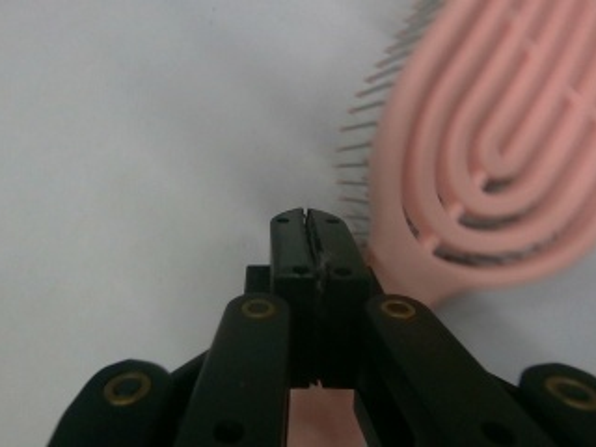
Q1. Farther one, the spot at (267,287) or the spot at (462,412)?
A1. The spot at (267,287).

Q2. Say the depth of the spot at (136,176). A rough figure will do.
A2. 0.13 metres.

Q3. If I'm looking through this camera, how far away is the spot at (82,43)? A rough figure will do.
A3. 0.14 metres.

